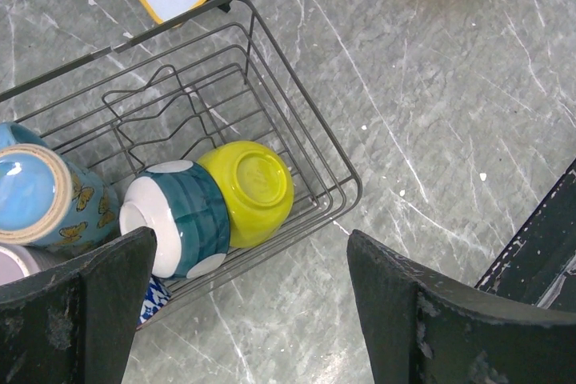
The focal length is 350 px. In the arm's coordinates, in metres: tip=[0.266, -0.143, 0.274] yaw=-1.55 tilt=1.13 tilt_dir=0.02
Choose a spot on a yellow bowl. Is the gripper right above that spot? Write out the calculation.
Yellow bowl: at (249, 172)
Spot straight below the gripper: (256, 263)
Error right in the picture ≈ -0.007 m
Error up in the picture ≈ 0.080 m
Picture right, in the arm's axes = (cos(yaw), sin(yaw)) = (cos(-1.55), sin(-1.55)) = (0.021, -1.000)
Picture up, in the arm's axes = (-sin(yaw), cos(yaw)) = (1.000, 0.021)
Move = error right * picture right + error up * picture up = -0.007 * (0.021, -1.000) + 0.080 * (1.000, 0.021) = (0.080, 0.009) m
Goal = tip + move = (0.266, -0.143) + (0.080, 0.009) = (0.346, -0.134) m
Length of the move = sqrt(0.080^2 + 0.009^2) = 0.081 m
Lined up (within 0.02 m)? 0.081 >= 0.02, so no
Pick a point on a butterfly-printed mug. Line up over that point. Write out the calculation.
Butterfly-printed mug: at (42, 203)
Spot straight below the gripper: (256, 263)
Error right in the picture ≈ -0.173 m
Error up in the picture ≈ 0.039 m
Picture right, in the arm's axes = (cos(yaw), sin(yaw)) = (cos(-1.55), sin(-1.55)) = (0.021, -1.000)
Picture up, in the arm's axes = (-sin(yaw), cos(yaw)) = (1.000, 0.021)
Move = error right * picture right + error up * picture up = -0.173 * (0.021, -1.000) + 0.039 * (1.000, 0.021) = (0.035, 0.174) m
Goal = tip + move = (0.266, -0.143) + (0.035, 0.174) = (0.301, 0.031) m
Length of the move = sqrt(0.035^2 + 0.174^2) = 0.177 m
Lined up already (within 0.02 m)? 0.177 >= 0.02, so no
